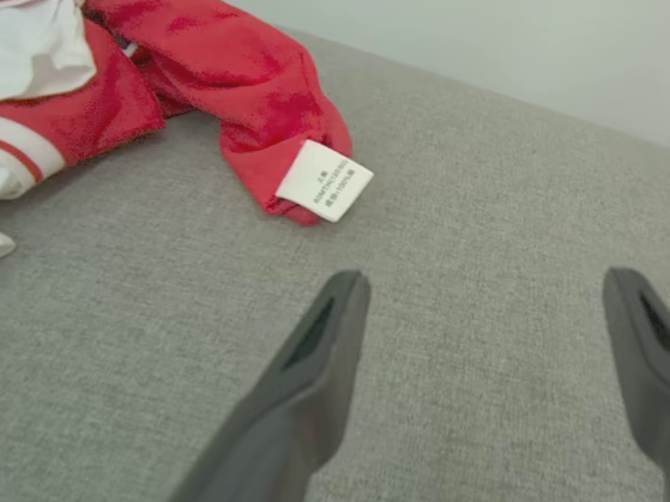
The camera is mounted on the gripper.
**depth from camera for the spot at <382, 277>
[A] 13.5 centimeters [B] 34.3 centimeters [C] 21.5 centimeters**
[C]

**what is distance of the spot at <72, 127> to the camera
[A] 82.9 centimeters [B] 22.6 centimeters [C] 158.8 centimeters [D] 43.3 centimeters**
[B]

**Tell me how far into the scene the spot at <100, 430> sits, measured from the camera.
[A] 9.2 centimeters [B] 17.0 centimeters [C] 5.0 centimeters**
[B]

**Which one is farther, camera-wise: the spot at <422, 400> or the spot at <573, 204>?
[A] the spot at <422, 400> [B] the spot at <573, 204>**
[B]

